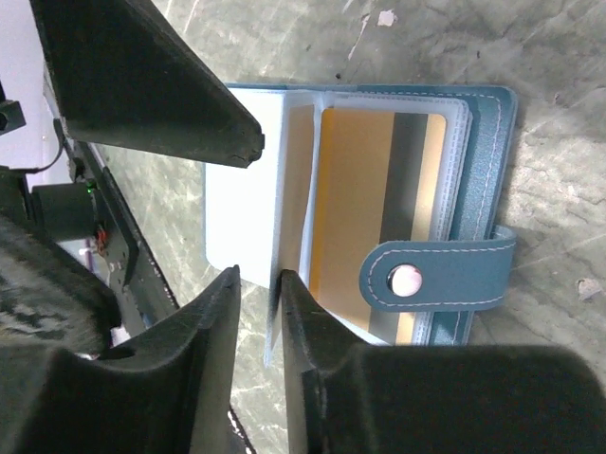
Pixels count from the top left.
Along the camera's viewing axis, pixel <353, 309> is 0.169 meters out.
Pixel <379, 62> sits 0.159 meters from the camera.
Looking through the camera, pixel <425, 221> is about 0.142 meters away.
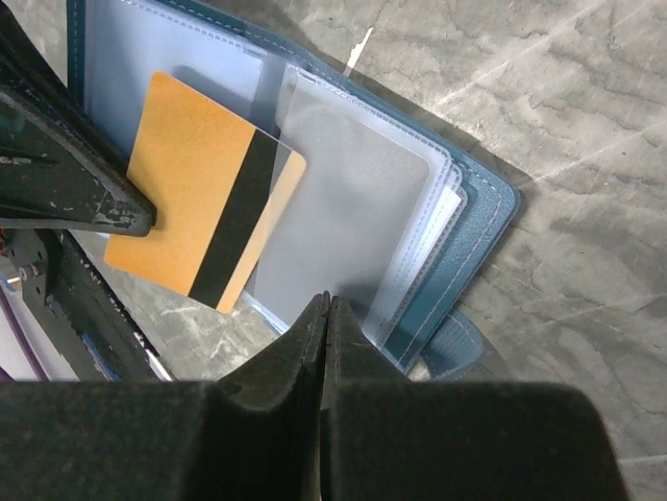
Along the camera's viewing axis, pixel <406, 195> is 0.125 meters out.
Pixel <436, 341> sits 0.138 meters from the camera.
Looking through the camera, pixel <296, 251> is about 0.156 meters away.
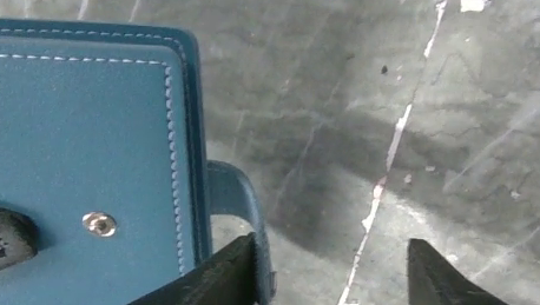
Along the camera's viewing axis, pixel <473, 176> is 0.158 meters out.
Pixel <383, 245> sits 0.184 meters from the camera.
Looking through the camera, pixel <419, 183> is about 0.171 meters away.
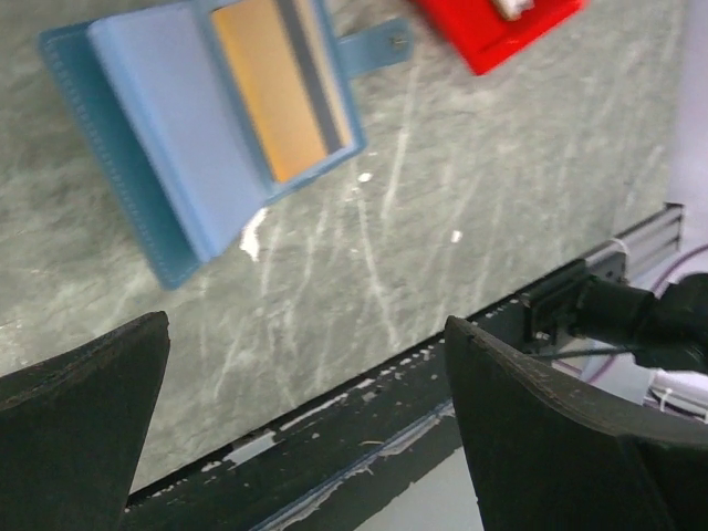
Along the camera's viewing axis, pixel <272, 133> is 0.241 meters out.
Pixel <153, 465> sits 0.246 meters from the camera.
Looking through the camera, pixel <388, 199> is about 0.319 meters away.
